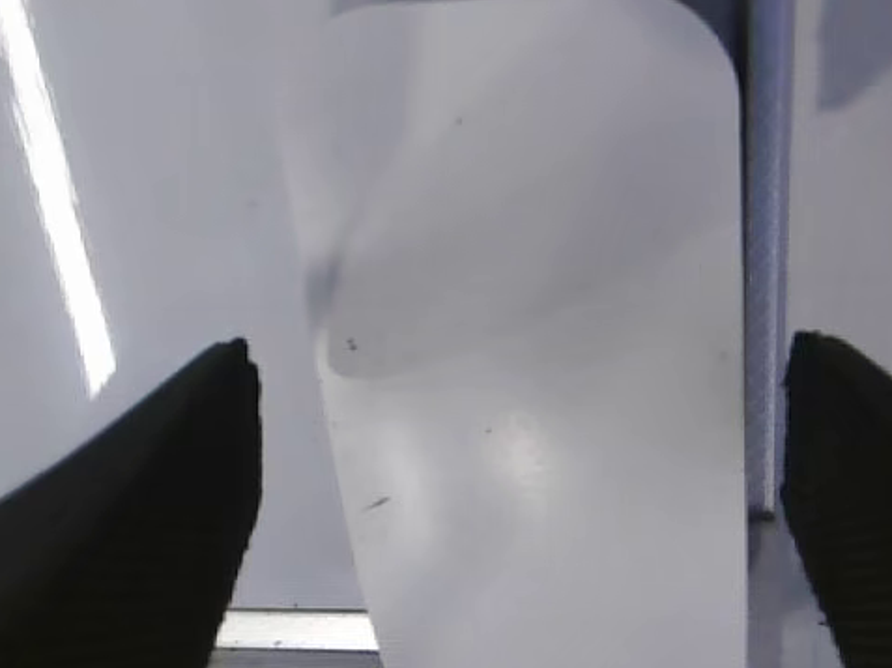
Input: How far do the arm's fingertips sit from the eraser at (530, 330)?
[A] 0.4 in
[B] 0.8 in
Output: A
